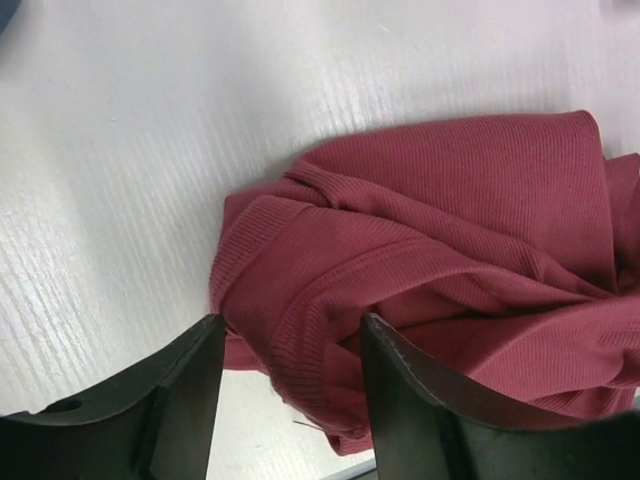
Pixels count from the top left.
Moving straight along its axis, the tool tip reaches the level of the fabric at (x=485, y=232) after 0.050 m.
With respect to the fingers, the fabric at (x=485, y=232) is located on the right.
